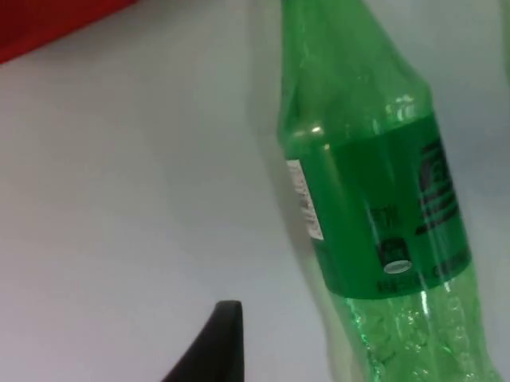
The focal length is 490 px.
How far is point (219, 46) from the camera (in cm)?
22.2
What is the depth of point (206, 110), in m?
0.224
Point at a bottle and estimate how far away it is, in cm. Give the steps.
Pixel: (358, 131)
Endpoints: (304, 212), (450, 175)
Size in the image = √((450 − 304)² + (212 − 175)²) = 151 px
Real size ≈ 5.8 cm
Distance from the camera = focal length × real size / size in the image = 490 × 5.8 / 151 = 18.8 cm
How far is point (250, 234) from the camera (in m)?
0.234
